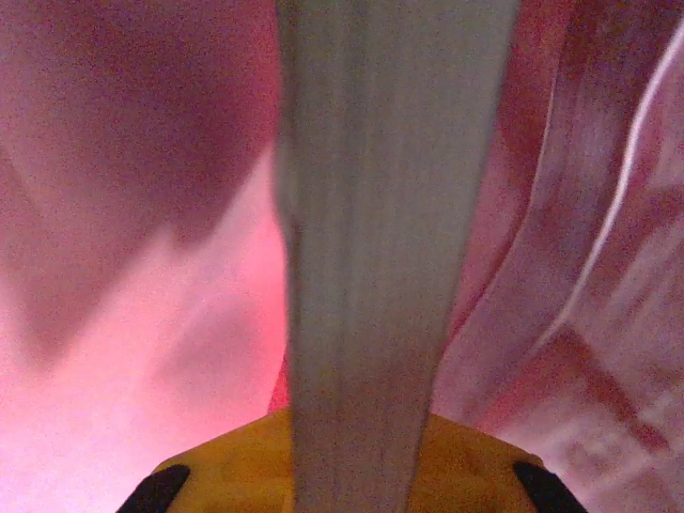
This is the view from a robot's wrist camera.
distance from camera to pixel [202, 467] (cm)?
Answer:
6.3
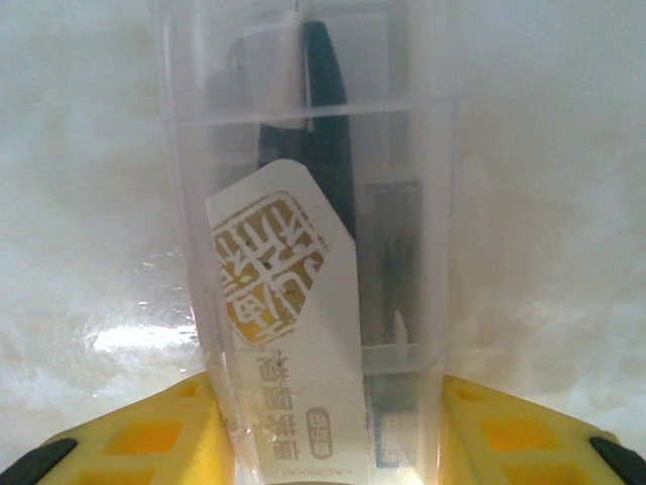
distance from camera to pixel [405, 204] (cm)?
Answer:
6.9
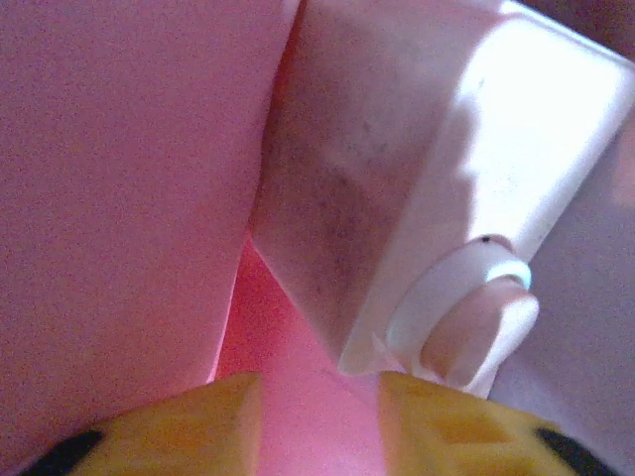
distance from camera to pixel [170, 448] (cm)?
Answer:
5.9
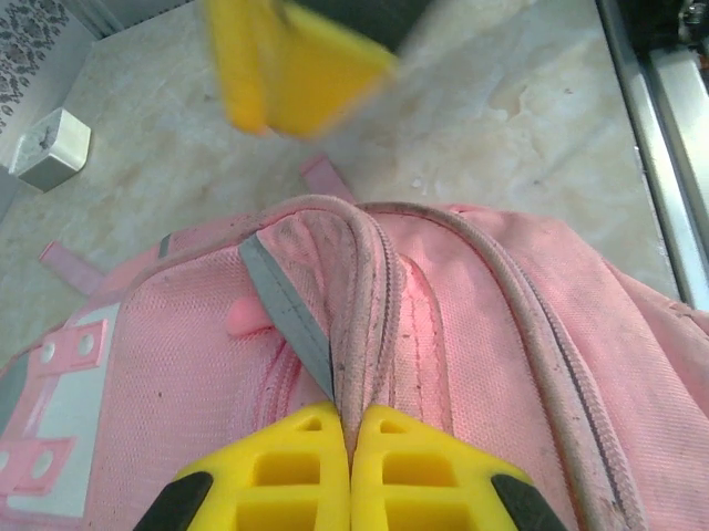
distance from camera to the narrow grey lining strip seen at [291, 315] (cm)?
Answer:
11.6
